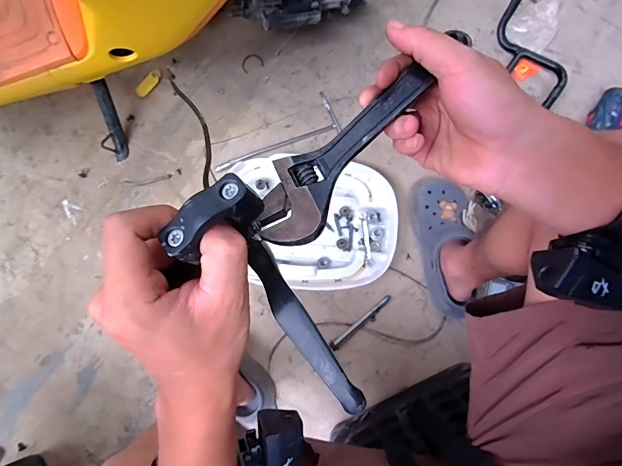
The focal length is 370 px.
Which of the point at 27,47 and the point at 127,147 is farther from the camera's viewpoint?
the point at 127,147

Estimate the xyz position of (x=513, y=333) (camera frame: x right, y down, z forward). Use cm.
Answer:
(20.8, 10.3, 37.5)

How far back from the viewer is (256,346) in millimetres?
707

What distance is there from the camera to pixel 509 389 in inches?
14.15

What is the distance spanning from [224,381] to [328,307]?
0.53 m

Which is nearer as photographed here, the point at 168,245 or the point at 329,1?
the point at 168,245

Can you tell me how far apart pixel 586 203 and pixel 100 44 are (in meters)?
0.68

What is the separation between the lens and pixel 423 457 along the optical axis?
0.46 meters

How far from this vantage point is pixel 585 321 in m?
0.32

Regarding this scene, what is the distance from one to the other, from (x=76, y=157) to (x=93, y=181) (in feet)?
0.25

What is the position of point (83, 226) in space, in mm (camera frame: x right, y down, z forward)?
(-477, -14, 768)

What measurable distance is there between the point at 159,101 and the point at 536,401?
870 millimetres

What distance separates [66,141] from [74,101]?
0.10m

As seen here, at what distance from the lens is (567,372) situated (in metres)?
0.32

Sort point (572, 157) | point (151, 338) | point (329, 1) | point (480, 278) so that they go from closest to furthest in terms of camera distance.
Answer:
point (151, 338)
point (572, 157)
point (480, 278)
point (329, 1)

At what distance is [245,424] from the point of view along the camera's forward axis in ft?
2.15

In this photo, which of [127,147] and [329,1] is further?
[127,147]

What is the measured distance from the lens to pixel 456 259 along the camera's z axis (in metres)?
0.62

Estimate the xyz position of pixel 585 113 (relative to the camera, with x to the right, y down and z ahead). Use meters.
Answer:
(0.599, -0.262, 0.799)

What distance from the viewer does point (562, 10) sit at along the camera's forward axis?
2.734ft

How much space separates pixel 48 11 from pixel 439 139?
0.67 m

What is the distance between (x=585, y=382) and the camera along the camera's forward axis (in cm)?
31.1

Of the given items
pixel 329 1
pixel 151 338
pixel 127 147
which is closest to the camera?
pixel 151 338
